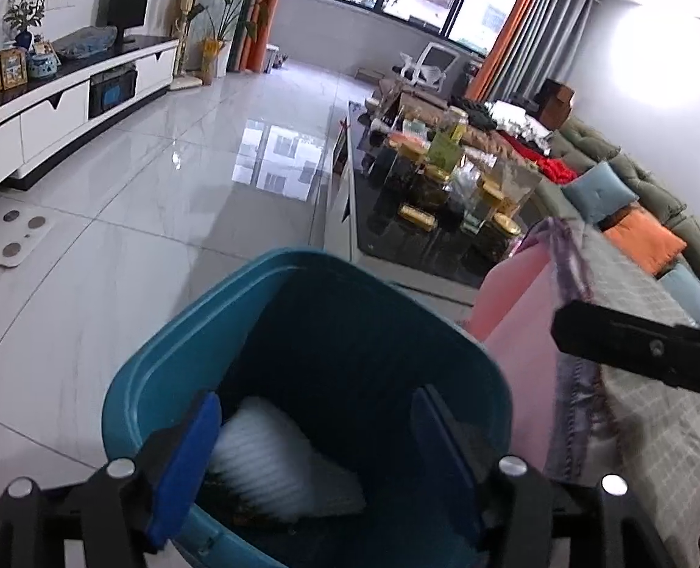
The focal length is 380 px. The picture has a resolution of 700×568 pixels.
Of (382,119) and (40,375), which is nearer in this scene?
(40,375)

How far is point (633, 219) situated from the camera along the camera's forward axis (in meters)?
1.607

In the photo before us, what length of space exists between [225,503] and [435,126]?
180.8cm

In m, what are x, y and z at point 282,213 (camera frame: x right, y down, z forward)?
(-0.268, -0.282, 1.470)

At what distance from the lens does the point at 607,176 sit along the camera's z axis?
1.819 metres

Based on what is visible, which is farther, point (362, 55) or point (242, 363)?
point (362, 55)

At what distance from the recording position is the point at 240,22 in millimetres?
2524

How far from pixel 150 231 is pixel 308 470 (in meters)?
1.135

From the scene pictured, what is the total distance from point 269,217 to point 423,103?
1.201 m

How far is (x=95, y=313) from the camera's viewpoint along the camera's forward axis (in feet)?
2.724

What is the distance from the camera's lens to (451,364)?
255 mm

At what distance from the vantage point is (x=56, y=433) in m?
0.571

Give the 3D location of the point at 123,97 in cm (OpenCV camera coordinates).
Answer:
(-116.3, -100.4, 153.4)

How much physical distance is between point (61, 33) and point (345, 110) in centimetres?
220.1

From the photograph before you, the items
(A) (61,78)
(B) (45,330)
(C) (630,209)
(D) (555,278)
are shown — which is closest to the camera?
(D) (555,278)

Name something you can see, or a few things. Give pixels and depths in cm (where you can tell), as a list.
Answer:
- scale (10, 237): 85.4 cm
- white TV cabinet (31, 124): 92.8 cm
- white foam net sleeve (275, 465)
- dark coffee table (427, 240): 88.3 cm
- teal trash bin (159, 380): 16.2 cm

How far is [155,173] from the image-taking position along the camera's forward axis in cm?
139.3

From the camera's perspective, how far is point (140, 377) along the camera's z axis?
150 millimetres
